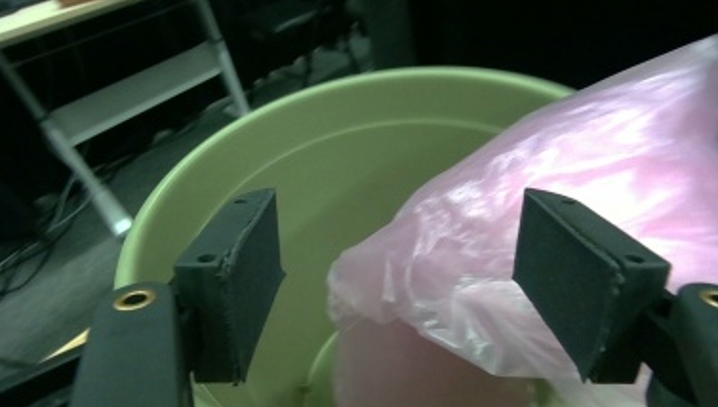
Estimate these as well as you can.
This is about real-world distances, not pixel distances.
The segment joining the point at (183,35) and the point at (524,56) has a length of 149.1 cm.
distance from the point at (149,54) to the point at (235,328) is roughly 208.6 cm
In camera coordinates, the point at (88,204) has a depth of 174.4 cm.
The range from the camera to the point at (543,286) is 8.5 cm.
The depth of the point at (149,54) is 183.4 cm.
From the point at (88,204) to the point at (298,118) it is 184.9 cm.
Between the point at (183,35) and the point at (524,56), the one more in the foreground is the point at (524,56).
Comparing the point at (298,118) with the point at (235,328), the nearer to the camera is the point at (235,328).
